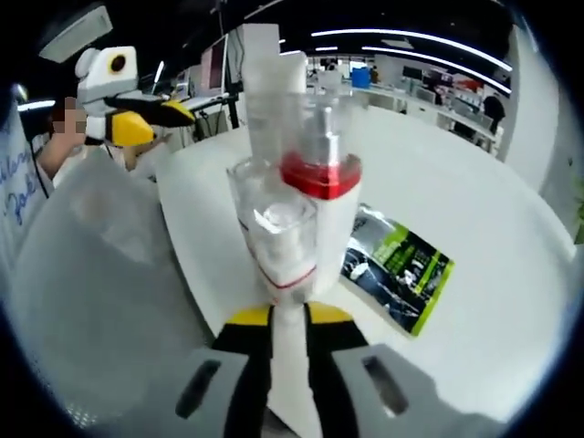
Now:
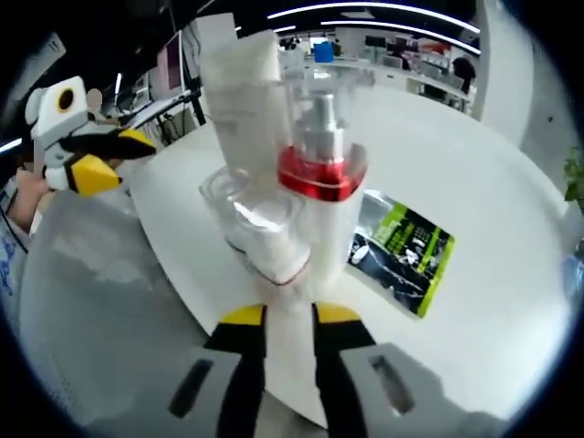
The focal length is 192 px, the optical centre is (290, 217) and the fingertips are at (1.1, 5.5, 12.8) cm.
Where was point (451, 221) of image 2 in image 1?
[452, 247]
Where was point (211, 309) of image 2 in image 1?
[217, 308]
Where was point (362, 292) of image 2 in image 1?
[357, 306]
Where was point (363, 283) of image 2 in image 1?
[359, 298]
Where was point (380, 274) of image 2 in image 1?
[377, 291]
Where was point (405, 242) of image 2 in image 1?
[405, 263]
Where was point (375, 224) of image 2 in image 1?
[376, 244]
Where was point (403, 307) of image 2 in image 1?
[398, 325]
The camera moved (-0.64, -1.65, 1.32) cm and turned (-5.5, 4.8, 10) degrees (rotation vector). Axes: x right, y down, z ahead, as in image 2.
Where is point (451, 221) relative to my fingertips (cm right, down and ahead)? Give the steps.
Same point in image 1: (452, 247)
Lens distortion: too large to triangulate
Estimated depth ≈ 18.9 cm
Right of the camera ≈ 21.5 cm
Down from the camera ≈ 0.5 cm
From the fingertips = (right, down, depth) − fingertips = (21.5, 0.5, 18.9) − (1.1, 5.5, 12.8) = (20.4, -5.0, 6.1) cm
Between the fingers? no
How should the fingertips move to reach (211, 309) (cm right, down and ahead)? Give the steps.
Same point in image 1: (217, 308)
Lens distortion: too large to triangulate
Estimated depth ≈ 16.2 cm
Right of the camera ≈ -7.8 cm
Down from the camera ≈ 9.1 cm
From the fingertips = (right, down, depth) − fingertips = (-7.8, 9.1, 16.2) − (1.1, 5.5, 12.8) = (-8.9, 3.6, 3.4) cm
Between the fingers? no
